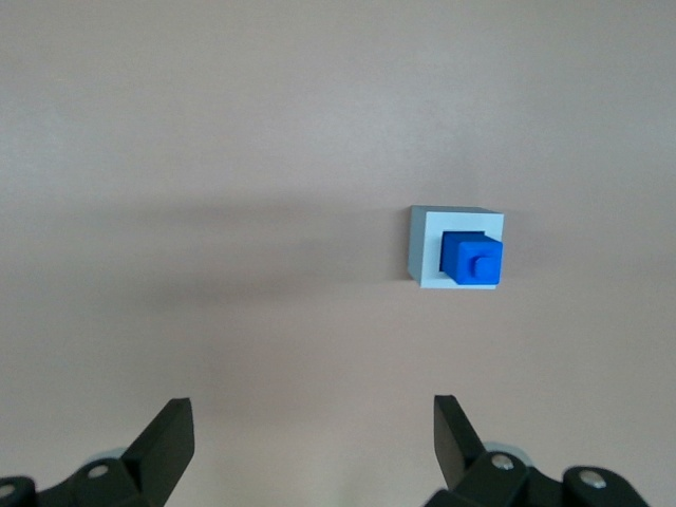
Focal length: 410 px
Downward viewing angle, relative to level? 78 deg
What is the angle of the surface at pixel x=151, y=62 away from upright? 90 deg
